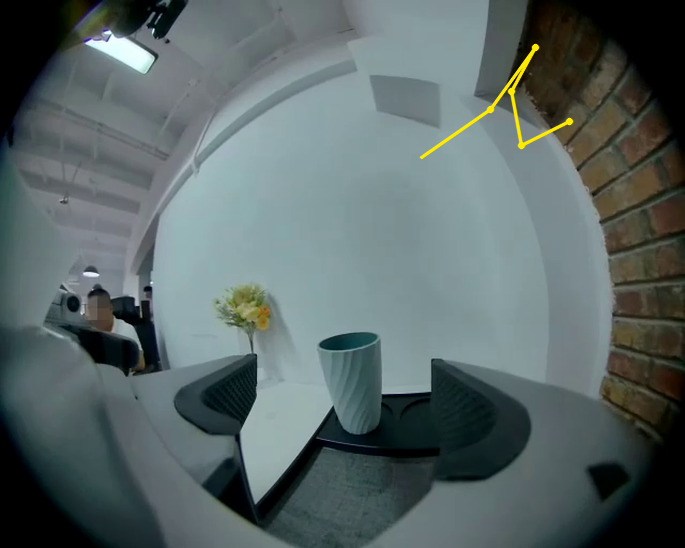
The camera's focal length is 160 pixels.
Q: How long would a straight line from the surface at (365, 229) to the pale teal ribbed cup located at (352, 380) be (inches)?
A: 13.1
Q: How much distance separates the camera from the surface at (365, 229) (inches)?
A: 15.5
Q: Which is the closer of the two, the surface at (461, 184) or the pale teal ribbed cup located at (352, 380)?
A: pale teal ribbed cup located at (352, 380)
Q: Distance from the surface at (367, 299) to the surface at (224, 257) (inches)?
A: 23.4
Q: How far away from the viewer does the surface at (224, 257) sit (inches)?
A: 22.6
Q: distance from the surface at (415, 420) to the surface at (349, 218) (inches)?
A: 17.0
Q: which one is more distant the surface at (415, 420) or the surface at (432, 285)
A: surface at (432, 285)
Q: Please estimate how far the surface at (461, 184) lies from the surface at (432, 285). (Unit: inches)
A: 10.3
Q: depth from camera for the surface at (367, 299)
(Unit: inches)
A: 15.1
